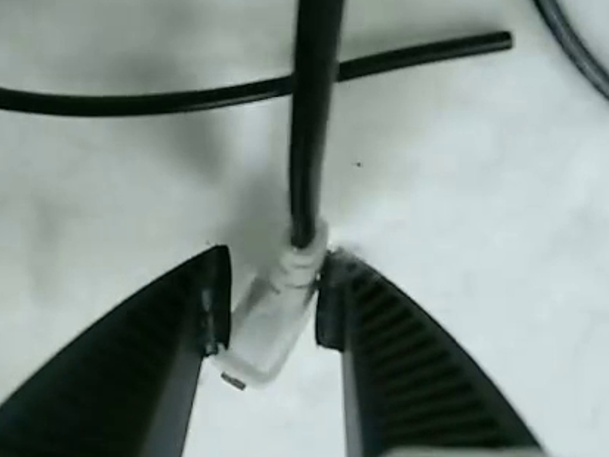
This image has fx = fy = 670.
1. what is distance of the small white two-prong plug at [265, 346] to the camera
About 5.1 in.
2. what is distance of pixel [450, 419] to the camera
About 3.6 in.
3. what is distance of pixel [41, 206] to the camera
About 5.4 in.
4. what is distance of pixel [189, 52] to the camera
About 4.5 in.
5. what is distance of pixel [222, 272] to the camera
About 5.0 in.
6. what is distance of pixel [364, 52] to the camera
About 4.4 in.
